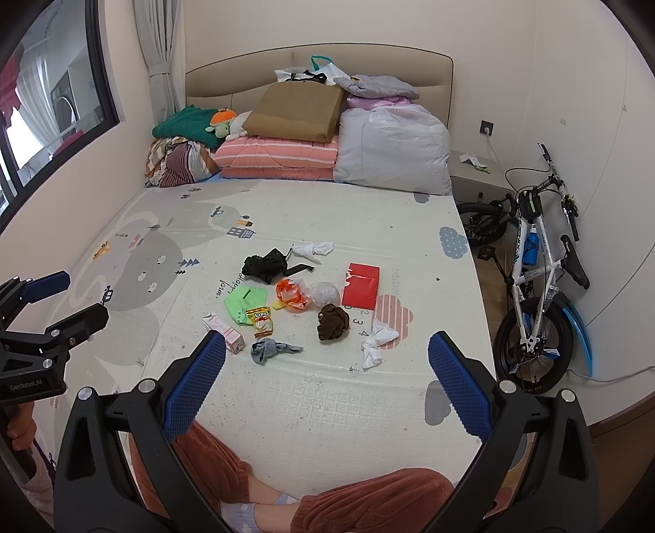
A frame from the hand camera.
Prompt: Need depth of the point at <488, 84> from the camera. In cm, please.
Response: It's roughly 96.6 cm from the lens.

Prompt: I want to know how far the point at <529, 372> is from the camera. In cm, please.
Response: That's 81.9 cm.

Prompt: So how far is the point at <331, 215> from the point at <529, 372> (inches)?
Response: Roughly 46.0 in.

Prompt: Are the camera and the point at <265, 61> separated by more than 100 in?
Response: no

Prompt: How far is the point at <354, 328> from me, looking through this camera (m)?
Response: 0.613 m.

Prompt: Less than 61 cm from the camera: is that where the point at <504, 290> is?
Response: no

